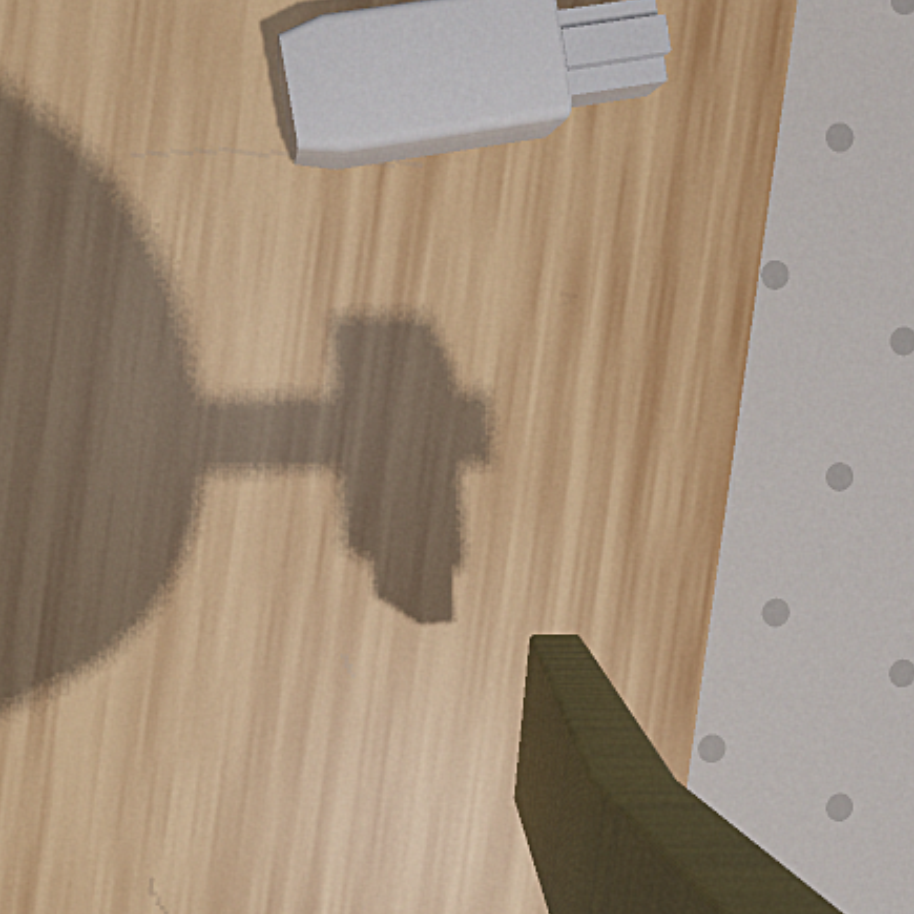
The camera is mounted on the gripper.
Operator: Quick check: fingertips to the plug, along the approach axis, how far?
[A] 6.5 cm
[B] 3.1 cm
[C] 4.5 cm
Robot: C
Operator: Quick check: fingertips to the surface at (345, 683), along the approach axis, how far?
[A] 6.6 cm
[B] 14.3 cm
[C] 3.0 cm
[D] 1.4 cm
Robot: C
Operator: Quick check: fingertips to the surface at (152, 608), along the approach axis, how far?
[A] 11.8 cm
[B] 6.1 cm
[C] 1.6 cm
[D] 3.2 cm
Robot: D
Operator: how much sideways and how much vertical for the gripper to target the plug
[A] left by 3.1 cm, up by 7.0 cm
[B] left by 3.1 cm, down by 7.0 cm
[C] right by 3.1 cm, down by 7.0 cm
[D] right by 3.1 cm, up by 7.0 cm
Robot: D
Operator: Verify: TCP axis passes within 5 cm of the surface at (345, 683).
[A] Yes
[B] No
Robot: A
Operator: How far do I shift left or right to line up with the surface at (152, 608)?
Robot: Left by 1.2 cm.
